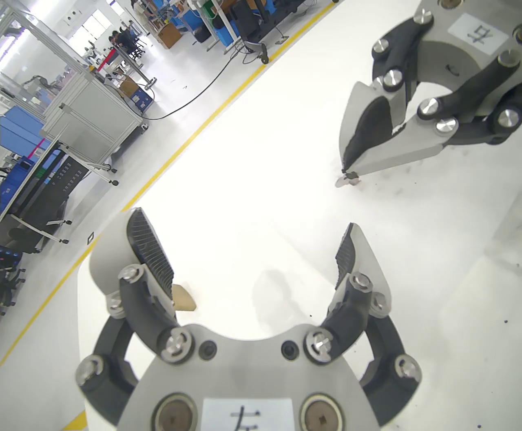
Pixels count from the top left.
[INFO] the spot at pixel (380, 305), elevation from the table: 101 mm.
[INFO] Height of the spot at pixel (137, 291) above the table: 156 mm.
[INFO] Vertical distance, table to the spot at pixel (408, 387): 113 mm.
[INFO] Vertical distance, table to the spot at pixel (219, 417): 150 mm.
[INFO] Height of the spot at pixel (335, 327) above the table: 120 mm.
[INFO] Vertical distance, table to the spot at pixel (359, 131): 113 mm.
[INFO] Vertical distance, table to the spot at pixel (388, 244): 0 mm.
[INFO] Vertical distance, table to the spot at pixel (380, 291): 98 mm.
